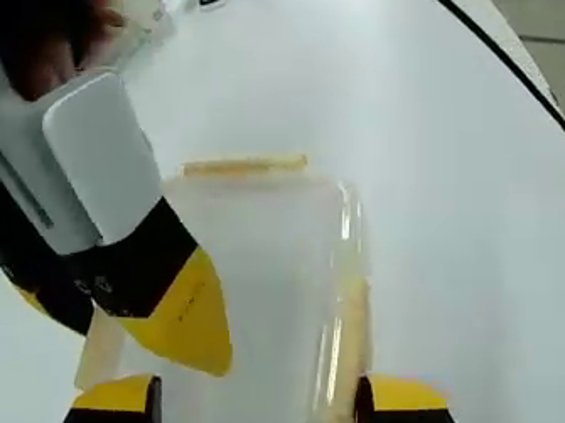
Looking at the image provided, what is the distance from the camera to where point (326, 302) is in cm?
20.1

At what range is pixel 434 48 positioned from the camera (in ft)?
0.981

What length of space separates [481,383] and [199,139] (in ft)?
0.940

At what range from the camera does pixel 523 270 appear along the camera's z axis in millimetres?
175

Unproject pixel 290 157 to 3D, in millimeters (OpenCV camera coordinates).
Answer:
(6, -40, 267)

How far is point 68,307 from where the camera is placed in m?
0.127

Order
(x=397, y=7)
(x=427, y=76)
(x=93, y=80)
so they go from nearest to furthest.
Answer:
1. (x=93, y=80)
2. (x=427, y=76)
3. (x=397, y=7)

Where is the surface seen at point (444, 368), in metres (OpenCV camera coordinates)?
(0.086, 0.083, 0.163)

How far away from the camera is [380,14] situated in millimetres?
354

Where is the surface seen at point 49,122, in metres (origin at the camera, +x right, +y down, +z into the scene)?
(-0.037, -0.014, 0.047)

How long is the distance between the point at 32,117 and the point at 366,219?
0.659 ft

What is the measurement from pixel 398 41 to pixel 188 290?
1.089 ft

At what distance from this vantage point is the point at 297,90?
31.2cm

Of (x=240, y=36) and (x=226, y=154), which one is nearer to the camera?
(x=226, y=154)

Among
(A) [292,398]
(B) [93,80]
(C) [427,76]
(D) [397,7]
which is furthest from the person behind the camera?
(D) [397,7]

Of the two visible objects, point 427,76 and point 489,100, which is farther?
point 427,76

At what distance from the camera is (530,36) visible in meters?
1.377

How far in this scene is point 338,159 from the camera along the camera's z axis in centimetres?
25.6

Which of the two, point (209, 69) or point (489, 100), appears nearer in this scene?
point (489, 100)

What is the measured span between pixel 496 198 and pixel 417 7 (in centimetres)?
27.0

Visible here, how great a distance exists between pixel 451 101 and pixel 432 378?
0.683 ft

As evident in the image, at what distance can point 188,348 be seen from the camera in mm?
87

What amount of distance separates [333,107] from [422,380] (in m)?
0.217
